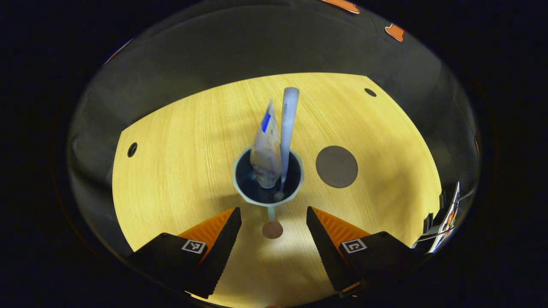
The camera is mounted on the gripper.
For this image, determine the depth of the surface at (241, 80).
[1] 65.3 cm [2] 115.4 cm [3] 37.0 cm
[3] 37.0 cm
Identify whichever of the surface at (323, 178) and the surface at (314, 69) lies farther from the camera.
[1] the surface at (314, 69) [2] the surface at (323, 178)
[1] the surface at (314, 69)
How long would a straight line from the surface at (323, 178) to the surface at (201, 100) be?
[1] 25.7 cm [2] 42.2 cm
[2] 42.2 cm
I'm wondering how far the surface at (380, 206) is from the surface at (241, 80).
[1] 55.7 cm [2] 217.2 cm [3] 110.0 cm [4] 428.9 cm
[1] 55.7 cm
